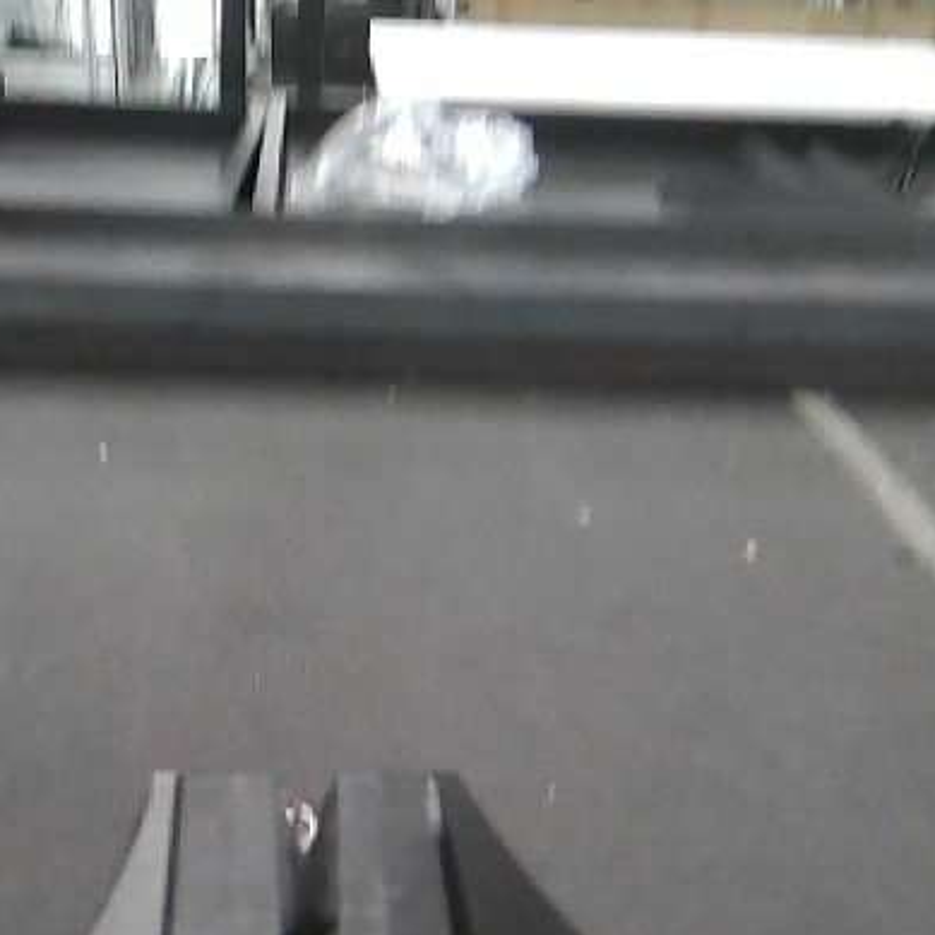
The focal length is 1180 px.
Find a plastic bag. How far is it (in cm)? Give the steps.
Pixel: (436, 162)
Opposite edges: (315, 153), (536, 166)
Apparent size = √((536 − 315)² + (166 − 153)²) = 221 px
Real size ≈ 28.8 cm
Distance = focal length × real size ÷ apparent size = 1180 × 28.8 ÷ 221 = 153.8 cm
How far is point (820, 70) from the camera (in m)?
2.09
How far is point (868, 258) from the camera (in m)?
1.08
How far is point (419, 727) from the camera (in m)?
0.56
